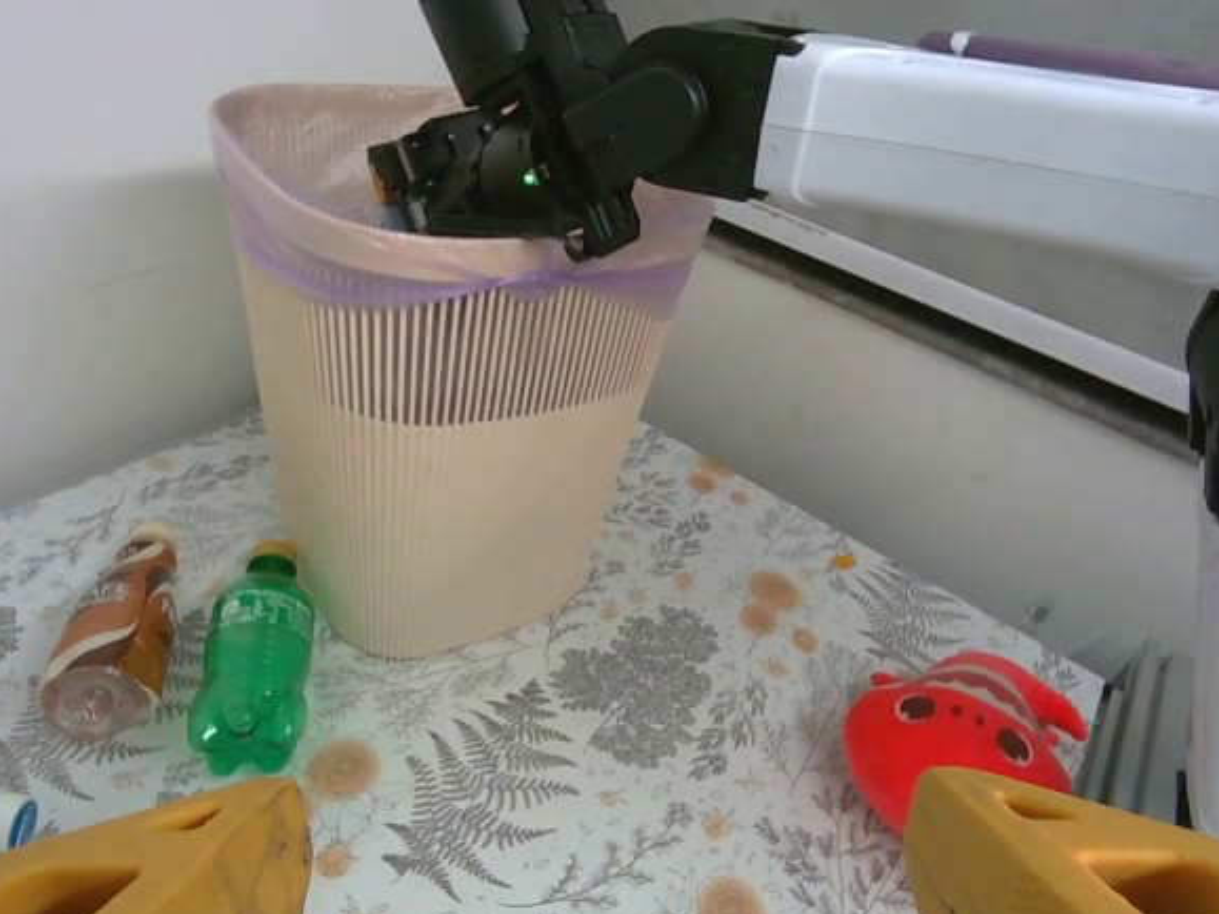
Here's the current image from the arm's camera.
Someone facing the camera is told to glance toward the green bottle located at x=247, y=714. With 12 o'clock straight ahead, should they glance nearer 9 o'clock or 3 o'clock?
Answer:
3 o'clock
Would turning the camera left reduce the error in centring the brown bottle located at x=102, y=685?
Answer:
Yes
